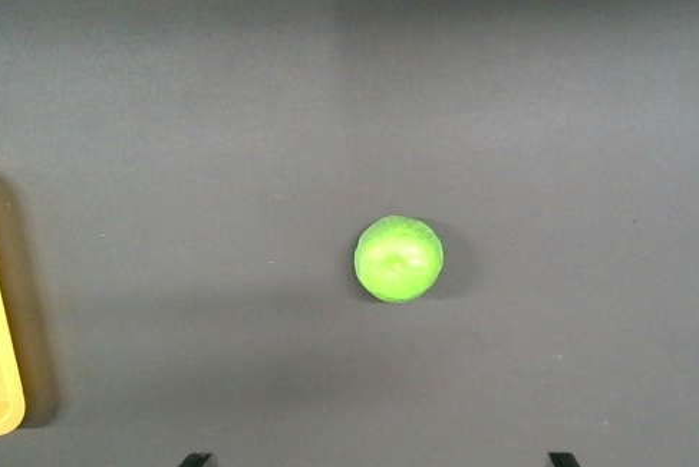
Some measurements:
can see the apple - 1
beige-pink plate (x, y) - no beige-pink plate in this image
